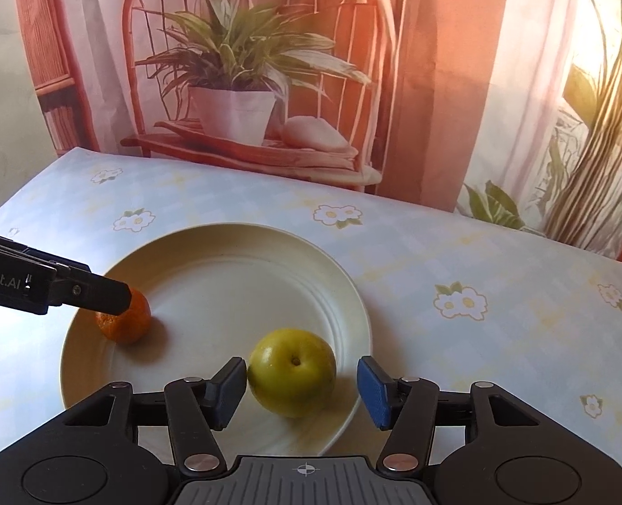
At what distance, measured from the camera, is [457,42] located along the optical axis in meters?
0.292

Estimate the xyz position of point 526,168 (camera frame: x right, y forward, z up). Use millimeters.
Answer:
(273, 360, 113)

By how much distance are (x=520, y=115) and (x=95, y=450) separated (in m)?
0.447

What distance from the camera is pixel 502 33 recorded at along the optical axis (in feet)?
0.864

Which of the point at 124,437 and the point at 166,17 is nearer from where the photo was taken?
the point at 124,437

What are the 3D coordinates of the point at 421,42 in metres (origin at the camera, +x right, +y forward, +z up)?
(0.121, 0.306, 0.234)

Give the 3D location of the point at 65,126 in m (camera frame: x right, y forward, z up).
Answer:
(-0.504, 0.532, 0.279)

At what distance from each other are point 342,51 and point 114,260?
0.325 metres

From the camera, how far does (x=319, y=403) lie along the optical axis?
15.1 centimetres

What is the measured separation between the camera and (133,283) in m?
0.225

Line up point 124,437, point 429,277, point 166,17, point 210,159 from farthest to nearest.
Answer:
point 210,159
point 166,17
point 429,277
point 124,437

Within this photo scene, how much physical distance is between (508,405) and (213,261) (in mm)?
222

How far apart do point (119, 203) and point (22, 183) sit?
761mm

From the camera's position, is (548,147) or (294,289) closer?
(294,289)

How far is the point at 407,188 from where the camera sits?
448 mm

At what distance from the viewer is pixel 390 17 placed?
29.4 cm

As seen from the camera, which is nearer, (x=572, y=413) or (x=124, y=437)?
(x=124, y=437)

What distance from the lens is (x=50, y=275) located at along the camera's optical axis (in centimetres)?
9.9

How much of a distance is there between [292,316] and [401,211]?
6.58 inches

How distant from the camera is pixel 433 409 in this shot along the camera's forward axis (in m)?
0.074

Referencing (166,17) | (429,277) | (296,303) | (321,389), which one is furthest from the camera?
(166,17)

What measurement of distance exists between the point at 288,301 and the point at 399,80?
0.287 meters

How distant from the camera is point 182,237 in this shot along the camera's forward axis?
9.73 inches
